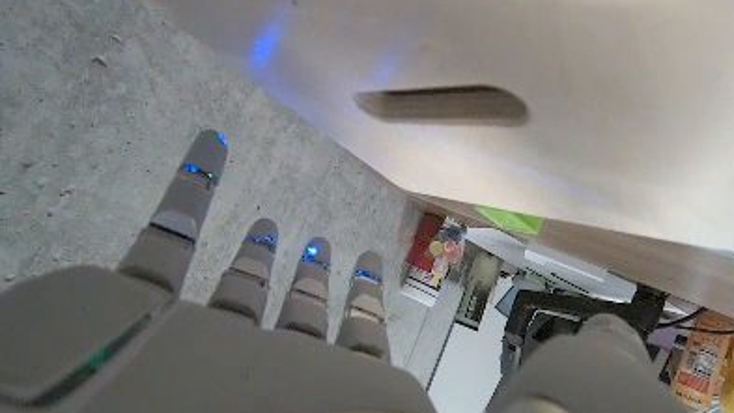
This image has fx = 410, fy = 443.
[request] Compared with the spot at (400,256), is the spot at (473,384) closer to the camera?
[reply] No.
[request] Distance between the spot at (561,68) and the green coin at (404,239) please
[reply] There isn't a green coin in this view.
[request] the spot at (352,230) further from lens than the slot handle
[reply] Yes.
[request] How far is the spot at (301,238) from where the picture was taken?
[reply] Around 65.8 cm.
